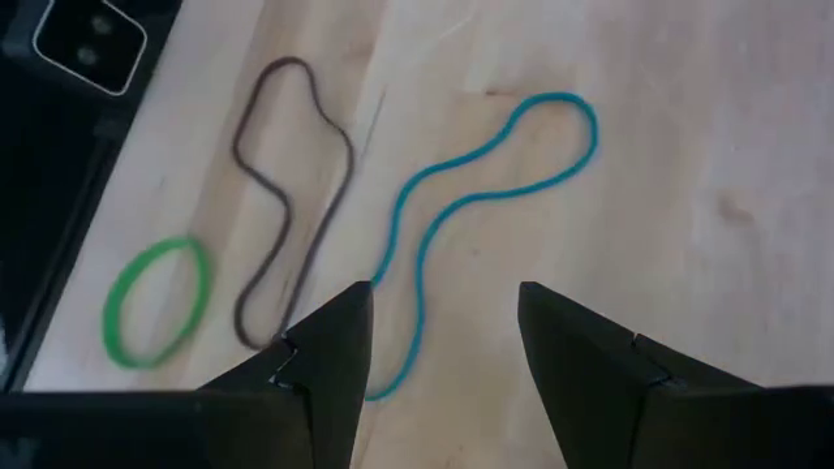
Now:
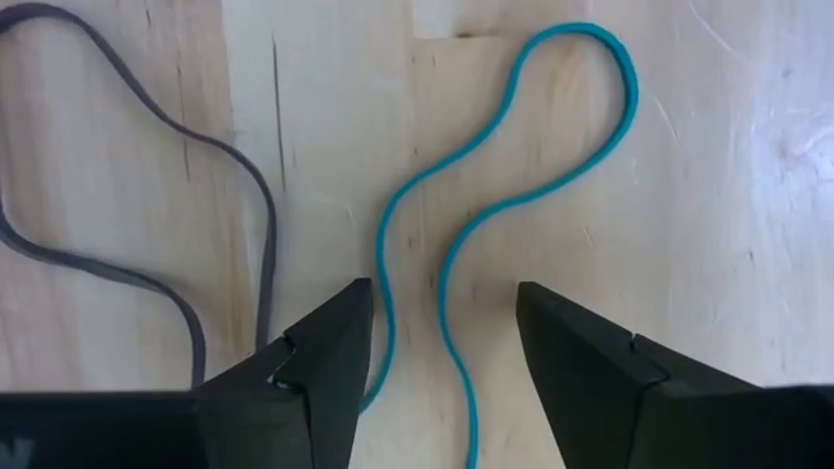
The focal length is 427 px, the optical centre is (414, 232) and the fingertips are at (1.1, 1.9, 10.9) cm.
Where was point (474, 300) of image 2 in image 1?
[449, 248]
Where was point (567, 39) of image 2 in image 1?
[558, 104]
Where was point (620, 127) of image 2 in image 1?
[581, 162]
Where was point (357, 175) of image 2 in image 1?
[405, 159]
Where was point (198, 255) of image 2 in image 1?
[306, 187]
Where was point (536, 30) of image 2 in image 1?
[534, 94]
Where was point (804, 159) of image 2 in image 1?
[747, 217]
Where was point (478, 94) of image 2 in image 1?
[489, 128]
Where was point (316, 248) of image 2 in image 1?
[366, 195]
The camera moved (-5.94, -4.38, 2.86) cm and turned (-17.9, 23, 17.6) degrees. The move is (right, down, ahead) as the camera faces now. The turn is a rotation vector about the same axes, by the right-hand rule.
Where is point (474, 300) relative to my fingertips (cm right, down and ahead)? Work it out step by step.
In image 1: (449, 248)
Lens distortion: small
Without the rotation = (449, 248) rotated by (17.9, -23, -17.6) degrees = (253, 125)
Parallax in x = 253 - 474 = -221 px
Pixels from centre = 253 - 414 = -161 px
Depth = (focal length · move right - pixels from centre · move ahead) / parallax = (427 · (-5.94) - (-161) · 2.86) / (-221) = (-2536.38 - (-460.46)) / (-221) = -2075.92 / (-221) = 9.4 cm
Right of the camera = (x - centre x) · depth / focal length = (474 - 414) · 9.4 / 427 = 1.3 cm
Down from the camera = (y - centre y) · depth / focal length = (300 - 232) · 9.4 / 427 = 1.5 cm
From the fingertips = (right, down, depth) - fingertips = (1.3, 1.5, 9.4) - (1.1, 1.9, 10.9) = (0.2, -0.4, -1.5) cm
Between the fingers? yes
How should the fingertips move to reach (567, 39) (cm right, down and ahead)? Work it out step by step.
In image 1: (558, 104)
Lens distortion: small
Without the rotation = (558, 104) rotated by (17.9, -23, -17.6) degrees = (318, -71)
Parallax in x = 318 - 567 = -249 px
Pixels from centre = 318 - 414 = -96 px
Depth = (focal length · move right - pixels from centre · move ahead) / parallax = (427 · (-5.94) - (-96) · 2.86) / (-249) = (-2536.38 - (-274.56)) / (-249) = -2261.82 / (-249) = 9.1 cm
Right of the camera = (x - centre x) · depth / focal length = (567 - 414) · 9.1 / 427 = 3.3 cm
Down from the camera = (y - centre y) · depth / focal length = (39 - 232) · 9.1 / 427 = -4.1 cm
From the fingertips = (right, down, depth) - fingertips = (3.3, -4.1, 9.1) - (1.1, 1.9, 10.9) = (2.2, -6.0, -1.8) cm
Between the fingers? no
